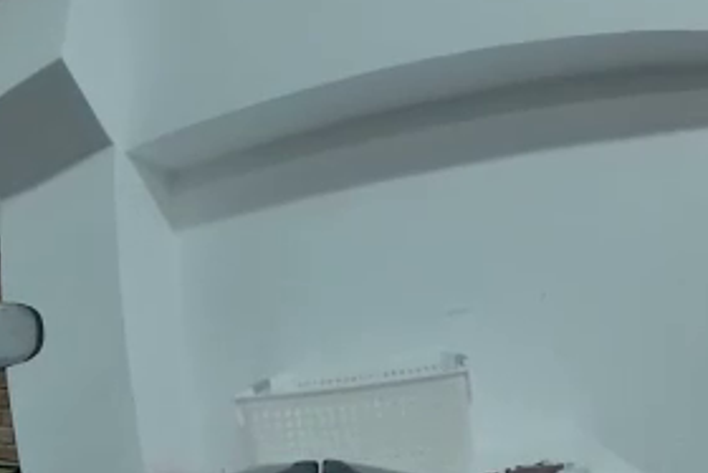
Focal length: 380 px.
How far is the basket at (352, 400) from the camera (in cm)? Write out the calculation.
Physical size ~ 31.7 cm
Opposite edges: (238, 417), (469, 417)
Size in the image = 469 - 238 = 231 px
Distance from the camera = focal length * physical size / size in the image = 380 * 31.7 / 231 = 52.1 cm
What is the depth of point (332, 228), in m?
0.781
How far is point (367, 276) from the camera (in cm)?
75.5
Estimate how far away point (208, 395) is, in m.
0.808
